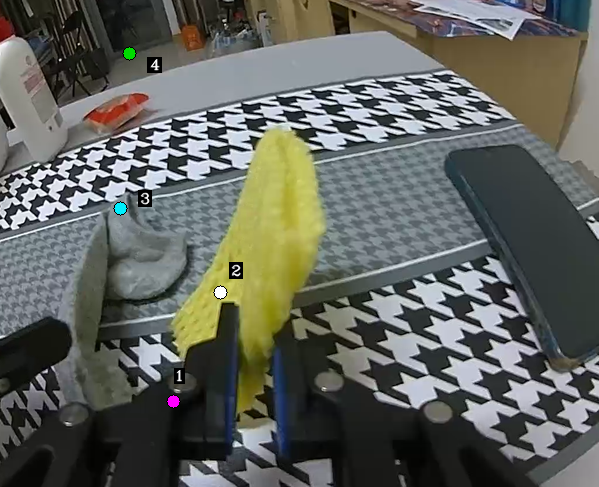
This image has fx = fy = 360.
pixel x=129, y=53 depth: 126.0 inches
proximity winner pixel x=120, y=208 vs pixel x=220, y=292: pixel x=220, y=292
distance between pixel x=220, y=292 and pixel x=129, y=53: 162.4 inches
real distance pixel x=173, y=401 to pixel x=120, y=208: 6.4 inches
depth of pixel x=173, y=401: 2.9 inches
